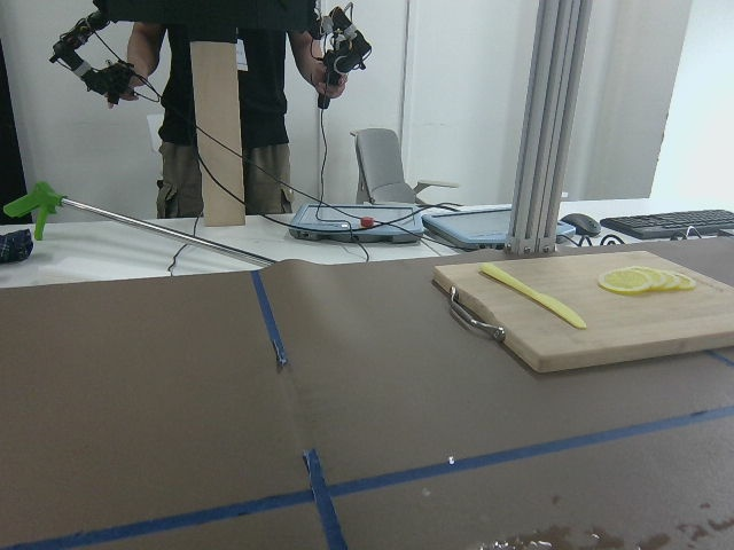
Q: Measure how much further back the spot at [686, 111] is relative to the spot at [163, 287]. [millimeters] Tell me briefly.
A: Roughly 1681 mm.
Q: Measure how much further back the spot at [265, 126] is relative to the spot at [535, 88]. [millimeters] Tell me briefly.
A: Roughly 918 mm.
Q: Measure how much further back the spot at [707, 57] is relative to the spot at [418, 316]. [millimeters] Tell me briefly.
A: Roughly 1677 mm.
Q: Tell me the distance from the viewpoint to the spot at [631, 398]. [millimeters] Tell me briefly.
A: Depth: 436 mm.
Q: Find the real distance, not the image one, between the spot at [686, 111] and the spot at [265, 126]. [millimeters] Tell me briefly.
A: 1851 mm or so.
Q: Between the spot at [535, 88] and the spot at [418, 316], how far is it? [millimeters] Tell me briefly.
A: About 342 mm.
